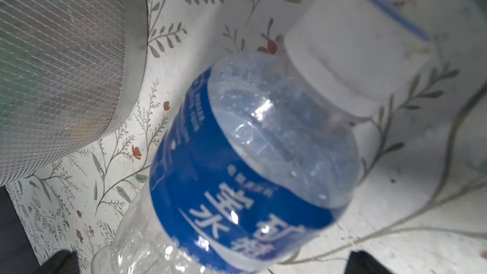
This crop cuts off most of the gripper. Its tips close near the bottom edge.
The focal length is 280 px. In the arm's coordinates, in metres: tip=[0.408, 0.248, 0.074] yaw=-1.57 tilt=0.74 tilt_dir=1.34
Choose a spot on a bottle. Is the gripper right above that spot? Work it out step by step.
Bottle: at (256, 170)
Where the gripper would land: (209, 266)
Error right in the picture ≈ 0.016 m
Error up in the picture ≈ 0.040 m
Picture right, in the arm's axes = (cos(yaw), sin(yaw)) = (cos(-1.57), sin(-1.57)) = (0.001, -1.000)
Picture up, in the arm's axes = (-sin(yaw), cos(yaw)) = (1.000, 0.001)
Move = error right × picture right + error up × picture up = 0.016 × (0.001, -1.000) + 0.040 × (1.000, 0.001) = (0.040, -0.016) m
New position = tip + move = (0.408, 0.248) + (0.040, -0.016) = (0.448, 0.232) m
Distance to move = √(0.040² + (-0.016)²) = 0.043 m
Lined up (within 0.02 m)? 0.043 ≥ 0.02, so no
